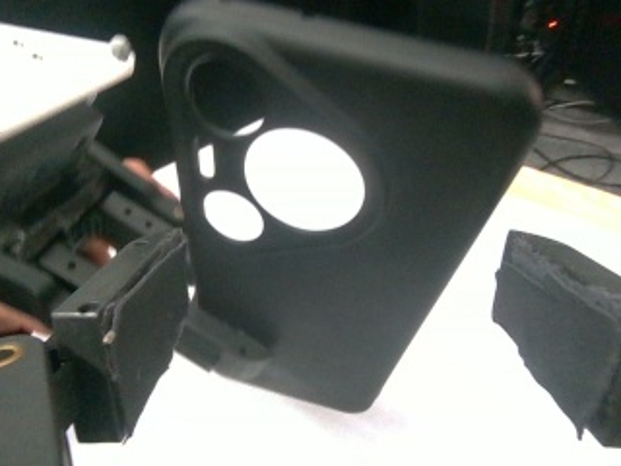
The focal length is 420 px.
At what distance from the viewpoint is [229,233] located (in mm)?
150

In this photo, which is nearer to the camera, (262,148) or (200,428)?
(262,148)

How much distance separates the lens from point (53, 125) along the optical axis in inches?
6.03

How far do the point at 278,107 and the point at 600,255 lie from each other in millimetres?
366

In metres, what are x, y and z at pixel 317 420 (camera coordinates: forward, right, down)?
(0.286, 0.004, 0.127)

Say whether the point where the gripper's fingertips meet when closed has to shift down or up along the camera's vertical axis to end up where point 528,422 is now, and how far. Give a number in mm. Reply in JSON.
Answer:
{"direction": "down", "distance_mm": 114}

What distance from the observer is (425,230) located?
12.9 cm

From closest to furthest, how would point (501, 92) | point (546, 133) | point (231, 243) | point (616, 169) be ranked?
point (501, 92)
point (231, 243)
point (616, 169)
point (546, 133)

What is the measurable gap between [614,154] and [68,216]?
1.871 metres

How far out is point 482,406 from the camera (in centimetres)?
28.1

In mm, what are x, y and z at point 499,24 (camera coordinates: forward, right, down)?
(1364, 607, -671)

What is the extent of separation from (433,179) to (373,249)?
1.23 inches

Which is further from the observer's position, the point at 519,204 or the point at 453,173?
the point at 519,204

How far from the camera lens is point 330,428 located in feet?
0.923

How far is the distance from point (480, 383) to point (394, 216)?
0.217 metres

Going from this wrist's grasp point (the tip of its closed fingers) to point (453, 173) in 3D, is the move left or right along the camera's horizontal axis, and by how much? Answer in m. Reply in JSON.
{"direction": "right", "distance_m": 0.034}

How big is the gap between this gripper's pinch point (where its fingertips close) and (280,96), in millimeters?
45

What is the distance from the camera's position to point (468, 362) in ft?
1.006

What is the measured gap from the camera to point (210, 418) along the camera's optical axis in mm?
296

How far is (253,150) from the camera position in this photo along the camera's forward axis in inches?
5.00

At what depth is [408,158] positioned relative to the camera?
117 mm

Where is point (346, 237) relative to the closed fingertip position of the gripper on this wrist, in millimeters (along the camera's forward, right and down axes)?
(25, 6, -5)

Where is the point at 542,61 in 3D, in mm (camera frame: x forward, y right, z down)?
(1731, 941, -699)

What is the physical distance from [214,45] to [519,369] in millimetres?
292

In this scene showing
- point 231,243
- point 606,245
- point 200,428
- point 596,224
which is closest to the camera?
point 231,243

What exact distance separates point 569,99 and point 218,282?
7.115ft

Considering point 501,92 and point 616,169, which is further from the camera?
point 616,169
